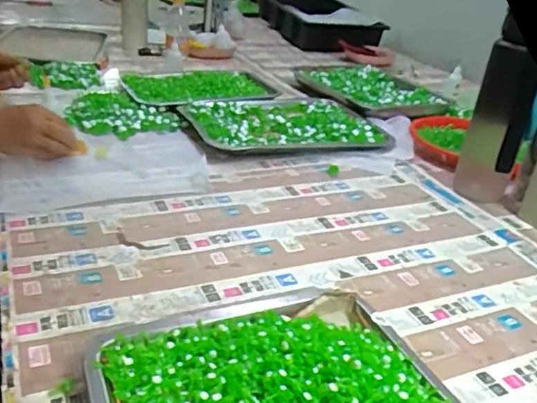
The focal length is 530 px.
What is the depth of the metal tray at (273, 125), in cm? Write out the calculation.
Endpoints: (198, 135), (383, 129)
Real size ≈ 34.6 cm
Size in pixels = √((383 - 198)² + (135 - 129)²) = 185 px
Depth = focal length · real size / size in pixels = 530 · 34.6 / 185 = 99.1 cm
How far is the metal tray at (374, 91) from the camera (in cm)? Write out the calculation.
Endpoints: (294, 72), (454, 103)
Real size ≈ 37.3 cm
Size in pixels = √((454 - 294)² + (103 - 72)²) = 163 px
Depth = focal length · real size / size in pixels = 530 · 37.3 / 163 = 121.3 cm
